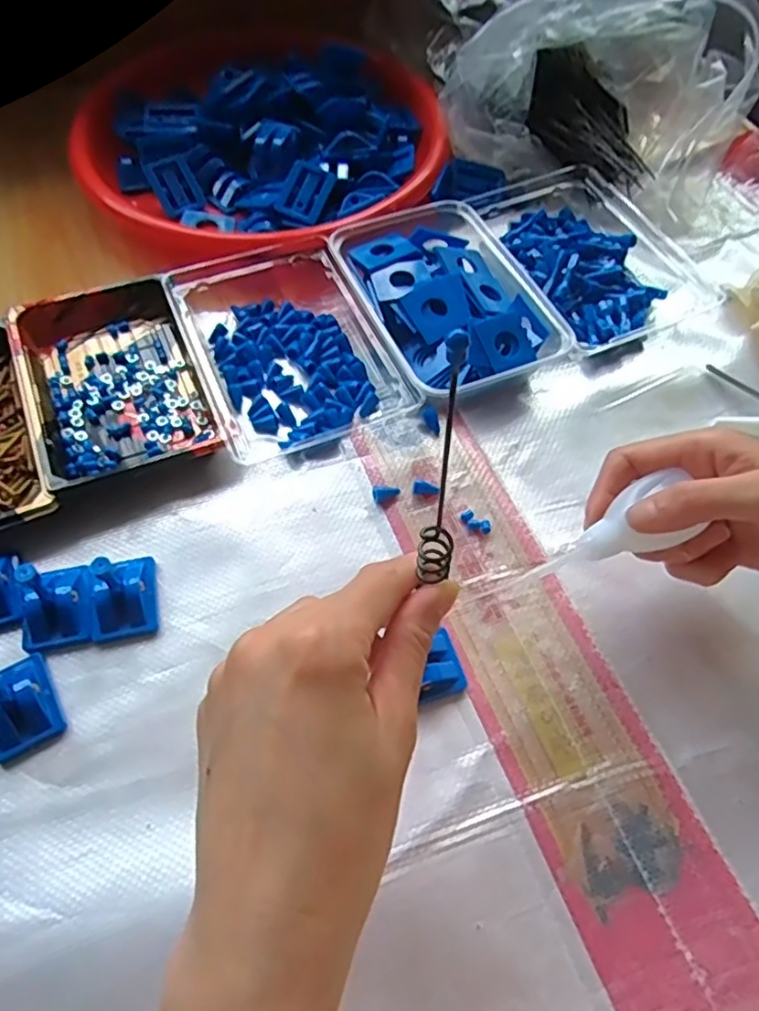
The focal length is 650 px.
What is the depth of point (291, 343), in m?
0.42
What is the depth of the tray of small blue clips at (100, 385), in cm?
41.7
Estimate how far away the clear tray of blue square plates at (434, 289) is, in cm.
44.9
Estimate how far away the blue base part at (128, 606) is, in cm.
34.1
